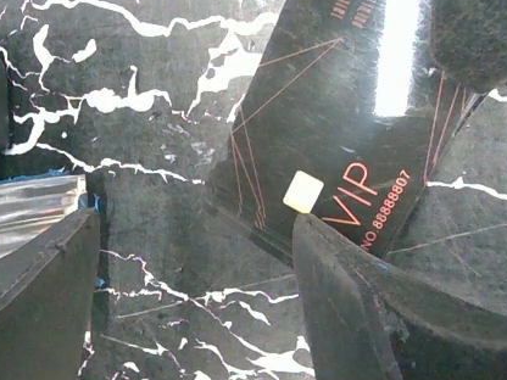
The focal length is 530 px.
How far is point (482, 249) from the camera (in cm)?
15.0
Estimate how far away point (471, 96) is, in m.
0.14
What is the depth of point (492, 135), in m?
0.14
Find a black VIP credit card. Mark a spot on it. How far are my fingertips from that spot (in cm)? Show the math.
Where the fingertips would meet: at (192, 223), depth ≈ 14.9 cm
Black VIP credit card: at (352, 112), depth ≈ 14.6 cm
Ahead = object depth - fingertip depth = 14.6 - 14.9 = -0.3 cm
Right of the fingertips ≈ 4.4 cm
Down from the fingertips ≈ -3.1 cm
Distance = √(ahead² + right² + down²) = √((-0.3)² + 4.4² + (-3.1)²) = 5.4 cm
